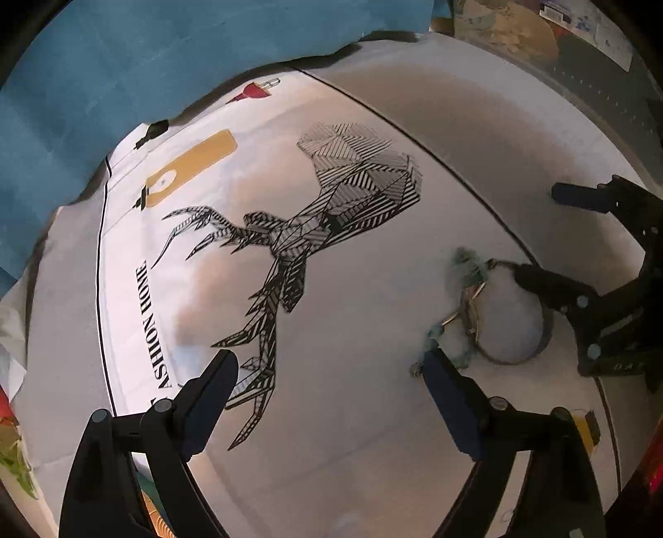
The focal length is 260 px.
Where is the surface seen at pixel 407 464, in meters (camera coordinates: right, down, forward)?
(0.039, 0.093, 0.101)

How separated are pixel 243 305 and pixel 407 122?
0.200 metres

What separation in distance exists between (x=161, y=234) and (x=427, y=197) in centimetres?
21.0

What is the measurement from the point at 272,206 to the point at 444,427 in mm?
173

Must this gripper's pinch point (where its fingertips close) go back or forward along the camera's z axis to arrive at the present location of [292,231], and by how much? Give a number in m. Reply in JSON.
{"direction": "forward", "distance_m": 0.029}

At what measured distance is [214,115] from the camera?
0.807 ft

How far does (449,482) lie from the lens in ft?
0.301

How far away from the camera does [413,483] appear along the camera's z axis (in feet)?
0.313

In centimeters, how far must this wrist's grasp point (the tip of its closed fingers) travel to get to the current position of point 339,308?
2.2

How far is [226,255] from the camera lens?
6.33 inches

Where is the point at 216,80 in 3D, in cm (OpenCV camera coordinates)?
(-14.3, -25.3, 22.3)

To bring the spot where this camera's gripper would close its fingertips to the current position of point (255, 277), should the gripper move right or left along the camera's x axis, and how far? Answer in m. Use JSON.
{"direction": "left", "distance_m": 0.045}

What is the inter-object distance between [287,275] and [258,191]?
0.076 metres

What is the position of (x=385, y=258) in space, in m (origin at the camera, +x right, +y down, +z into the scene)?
(0.032, -0.013, 0.143)

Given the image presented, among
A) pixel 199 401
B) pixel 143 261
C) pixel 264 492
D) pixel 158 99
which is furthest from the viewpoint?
pixel 158 99

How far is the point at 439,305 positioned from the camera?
0.423 ft

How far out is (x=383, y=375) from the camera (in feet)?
0.394

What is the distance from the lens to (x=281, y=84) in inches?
9.83

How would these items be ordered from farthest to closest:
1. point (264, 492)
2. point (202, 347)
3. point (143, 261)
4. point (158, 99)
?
point (158, 99), point (143, 261), point (202, 347), point (264, 492)

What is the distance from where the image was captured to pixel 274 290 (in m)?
0.146

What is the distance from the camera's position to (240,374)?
13.0 cm

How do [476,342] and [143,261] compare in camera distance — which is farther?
[143,261]

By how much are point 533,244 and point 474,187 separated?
5.9cm

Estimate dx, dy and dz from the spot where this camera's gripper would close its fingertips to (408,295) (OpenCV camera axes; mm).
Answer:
(43, -27, 3)

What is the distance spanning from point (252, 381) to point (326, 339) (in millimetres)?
47

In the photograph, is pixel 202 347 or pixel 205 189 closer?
pixel 202 347

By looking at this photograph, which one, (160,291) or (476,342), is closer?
(476,342)
